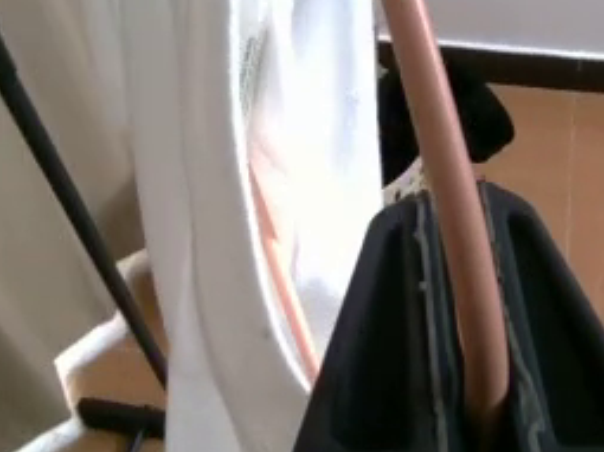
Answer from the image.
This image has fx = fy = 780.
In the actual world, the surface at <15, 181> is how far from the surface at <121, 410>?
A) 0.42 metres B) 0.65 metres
A)
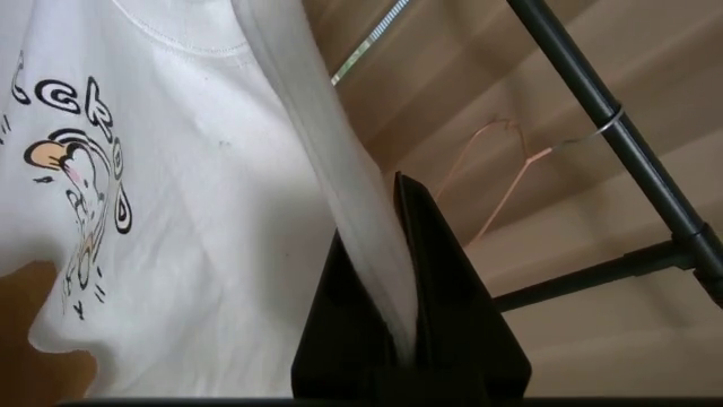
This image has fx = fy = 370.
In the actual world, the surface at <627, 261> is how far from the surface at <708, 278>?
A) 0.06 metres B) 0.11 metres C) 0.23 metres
A)
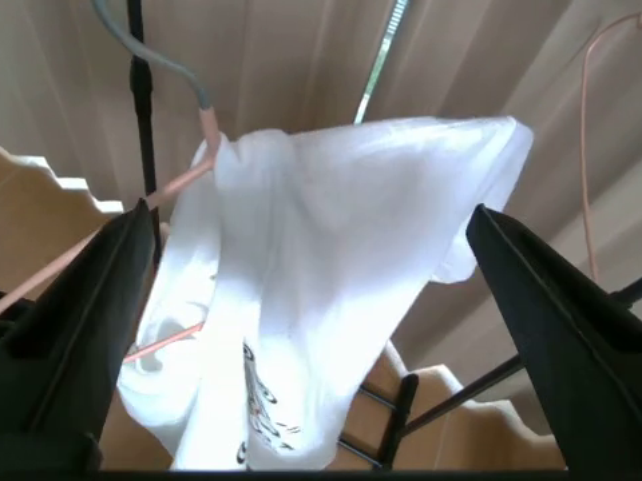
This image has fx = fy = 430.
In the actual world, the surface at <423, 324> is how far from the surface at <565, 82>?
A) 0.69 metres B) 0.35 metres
A)
